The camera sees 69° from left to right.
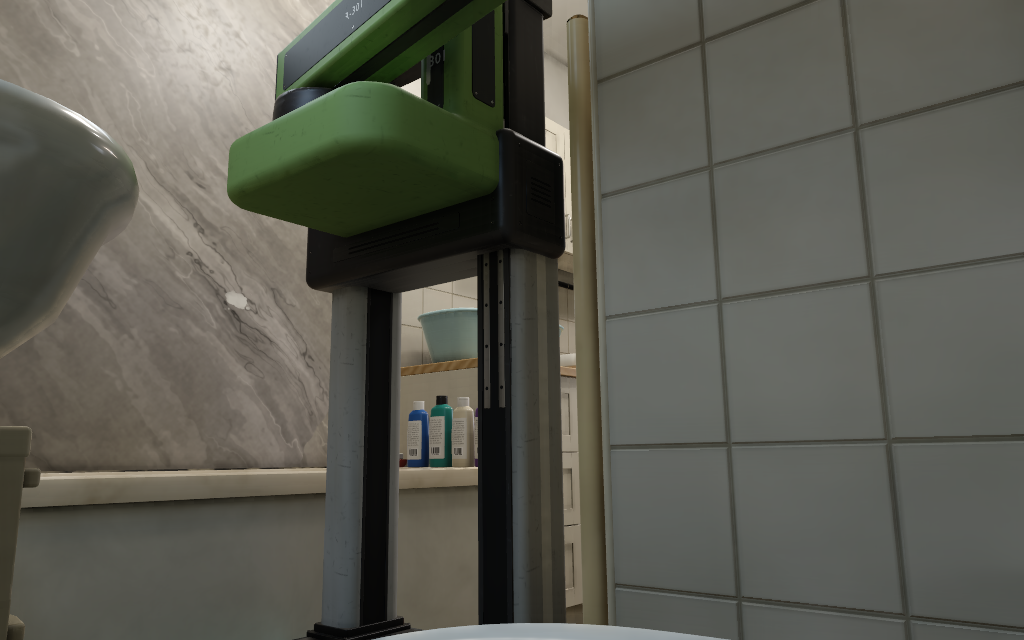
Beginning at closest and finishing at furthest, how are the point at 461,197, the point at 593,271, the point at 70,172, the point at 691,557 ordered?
1. the point at 70,172
2. the point at 691,557
3. the point at 593,271
4. the point at 461,197

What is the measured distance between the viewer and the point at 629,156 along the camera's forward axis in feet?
2.95

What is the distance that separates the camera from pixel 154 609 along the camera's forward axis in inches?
46.71

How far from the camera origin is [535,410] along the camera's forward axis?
1.04m

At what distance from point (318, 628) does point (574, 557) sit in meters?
1.33

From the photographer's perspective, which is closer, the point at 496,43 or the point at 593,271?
the point at 593,271

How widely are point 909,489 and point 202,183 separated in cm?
194.5

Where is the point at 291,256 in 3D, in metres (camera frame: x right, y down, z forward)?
(-0.674, -0.194, 2.283)

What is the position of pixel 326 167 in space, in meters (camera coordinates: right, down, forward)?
(-0.235, -0.193, 0.946)

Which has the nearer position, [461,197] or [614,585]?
[614,585]

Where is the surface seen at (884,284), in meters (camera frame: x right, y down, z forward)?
(0.349, -0.033, 0.699)

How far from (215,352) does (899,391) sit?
1.80m

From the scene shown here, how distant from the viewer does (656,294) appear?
85.1cm

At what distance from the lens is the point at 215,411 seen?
2029 millimetres

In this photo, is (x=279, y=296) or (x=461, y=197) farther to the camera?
(x=279, y=296)

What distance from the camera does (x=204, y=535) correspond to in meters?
1.26

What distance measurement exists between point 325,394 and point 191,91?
3.132 feet

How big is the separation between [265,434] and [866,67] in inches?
72.70

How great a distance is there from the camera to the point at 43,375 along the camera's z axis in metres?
1.72

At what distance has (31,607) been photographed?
105.7 cm

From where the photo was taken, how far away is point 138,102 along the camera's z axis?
1.97m

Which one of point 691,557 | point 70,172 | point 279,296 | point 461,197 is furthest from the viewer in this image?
point 279,296

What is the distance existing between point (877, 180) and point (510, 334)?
50.4 cm
